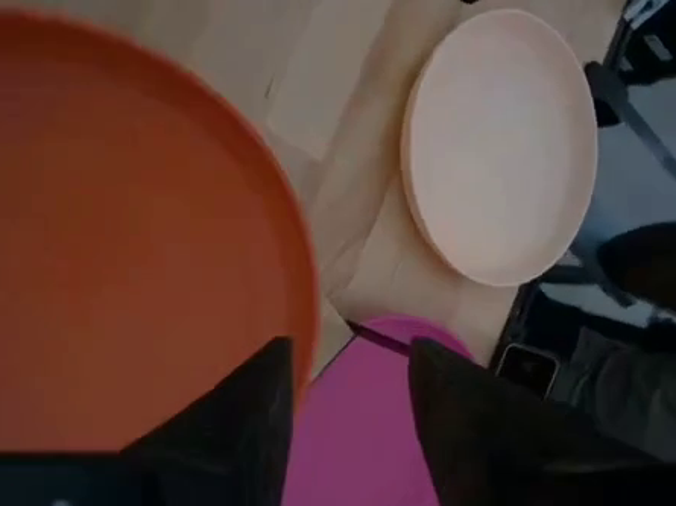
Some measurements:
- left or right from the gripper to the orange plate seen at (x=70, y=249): left
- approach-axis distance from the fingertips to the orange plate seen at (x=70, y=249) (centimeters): 9.4
